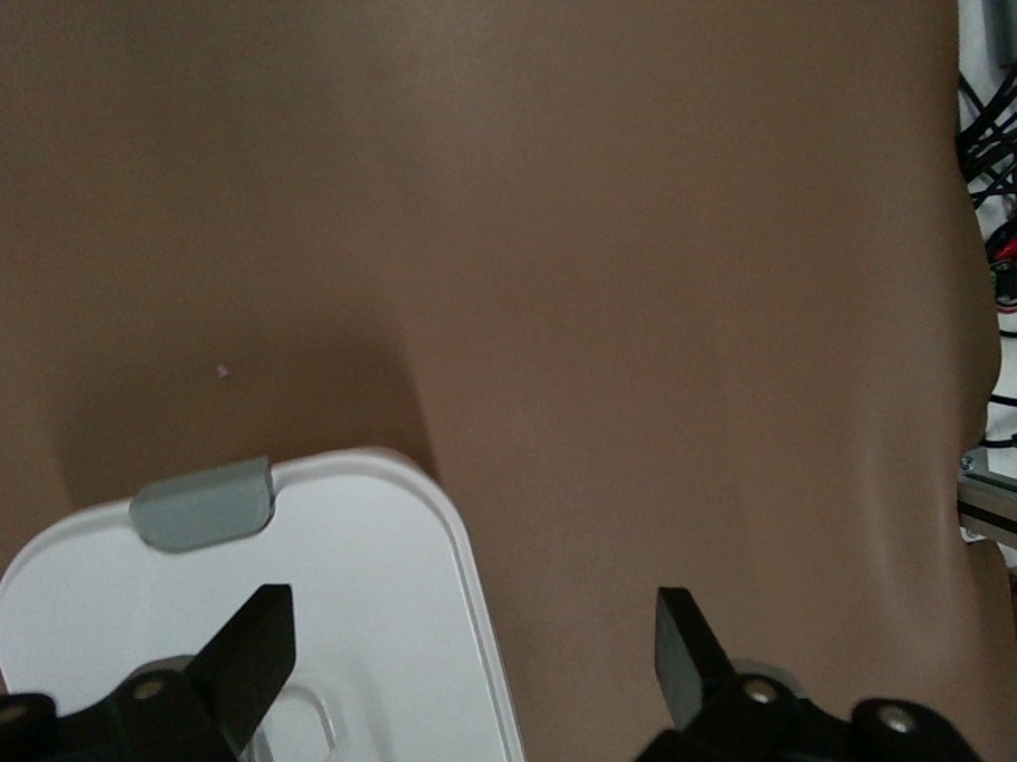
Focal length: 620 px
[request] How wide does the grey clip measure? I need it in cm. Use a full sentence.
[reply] The grey clip is roughly 3.5 cm across.
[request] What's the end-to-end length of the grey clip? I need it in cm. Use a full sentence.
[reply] Judging from the image, the grey clip is about 6.6 cm long.
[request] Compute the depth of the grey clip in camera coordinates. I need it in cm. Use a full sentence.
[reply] From the viewpoint of this photo, the grey clip is 28.6 cm away.
